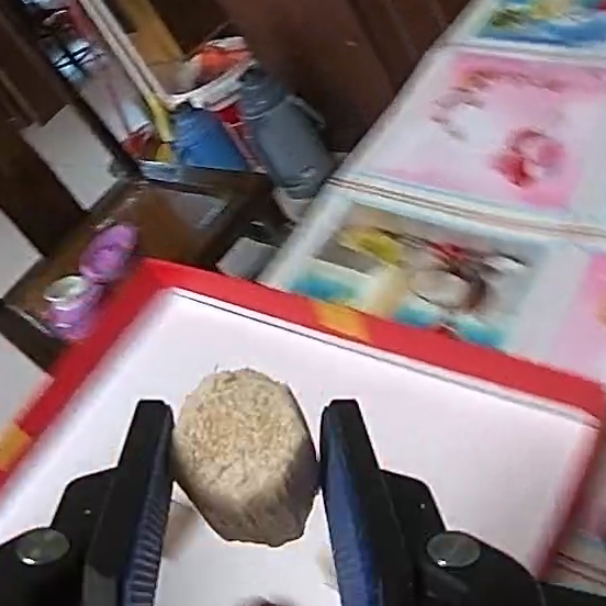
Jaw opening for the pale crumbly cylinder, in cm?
2.1 centimeters
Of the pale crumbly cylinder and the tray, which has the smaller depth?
the pale crumbly cylinder
